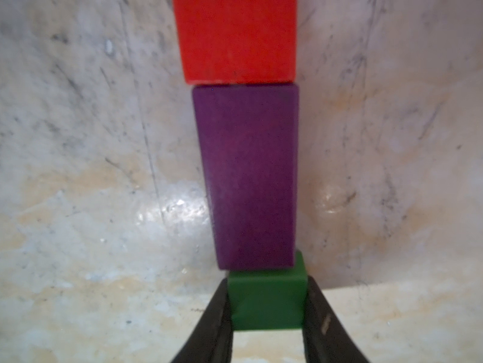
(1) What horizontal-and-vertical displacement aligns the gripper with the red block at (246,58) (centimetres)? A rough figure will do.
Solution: left by 1 cm / up by 9 cm
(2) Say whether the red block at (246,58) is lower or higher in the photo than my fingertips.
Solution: higher
